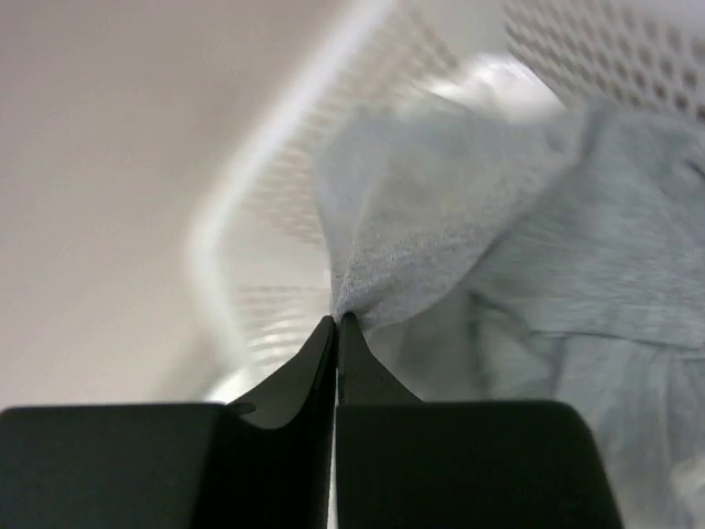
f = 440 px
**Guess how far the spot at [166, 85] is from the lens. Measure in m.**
roughly 0.220 metres

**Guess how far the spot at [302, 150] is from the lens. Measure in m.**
roughly 0.273 metres

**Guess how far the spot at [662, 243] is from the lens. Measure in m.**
roughly 0.209 metres

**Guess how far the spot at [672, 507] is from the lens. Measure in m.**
roughly 0.192 metres

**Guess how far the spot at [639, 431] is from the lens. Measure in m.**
roughly 0.204 metres

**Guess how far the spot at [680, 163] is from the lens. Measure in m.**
roughly 0.204 metres

